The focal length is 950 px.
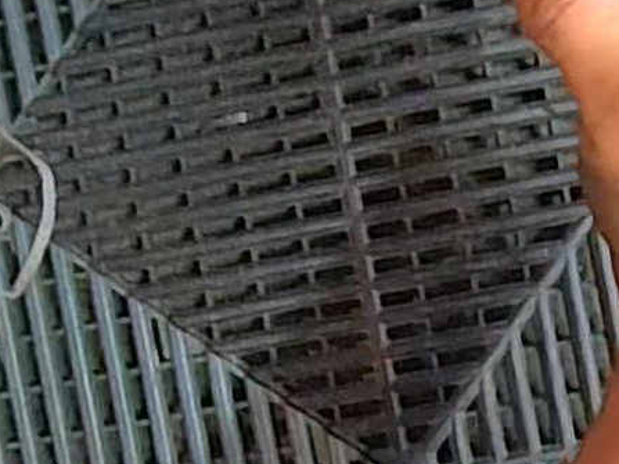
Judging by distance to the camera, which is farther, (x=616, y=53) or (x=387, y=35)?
(x=387, y=35)

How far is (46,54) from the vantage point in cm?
37.5

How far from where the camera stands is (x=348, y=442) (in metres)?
0.36

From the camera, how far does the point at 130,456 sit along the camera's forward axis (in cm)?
36.4

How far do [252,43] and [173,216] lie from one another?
0.241 ft

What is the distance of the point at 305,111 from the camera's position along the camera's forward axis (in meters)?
0.37

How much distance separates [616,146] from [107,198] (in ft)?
0.77

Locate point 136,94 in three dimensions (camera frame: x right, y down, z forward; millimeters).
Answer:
(-68, -53, 377)

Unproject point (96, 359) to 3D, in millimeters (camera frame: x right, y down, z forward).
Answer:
(-83, 50, 368)

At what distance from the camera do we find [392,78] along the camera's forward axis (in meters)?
0.37

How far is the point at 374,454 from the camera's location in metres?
0.35

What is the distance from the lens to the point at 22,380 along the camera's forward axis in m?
0.37

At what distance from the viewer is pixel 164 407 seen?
36.5 cm

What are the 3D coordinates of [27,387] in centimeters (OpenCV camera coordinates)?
(-11.1, 6.1, 36.9)

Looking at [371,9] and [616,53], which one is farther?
[371,9]

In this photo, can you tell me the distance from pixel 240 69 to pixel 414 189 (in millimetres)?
82

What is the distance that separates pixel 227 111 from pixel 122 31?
2.03 inches

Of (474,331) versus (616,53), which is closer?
(616,53)

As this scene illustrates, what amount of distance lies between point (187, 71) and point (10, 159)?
0.08m

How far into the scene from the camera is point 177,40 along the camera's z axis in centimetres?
37.6
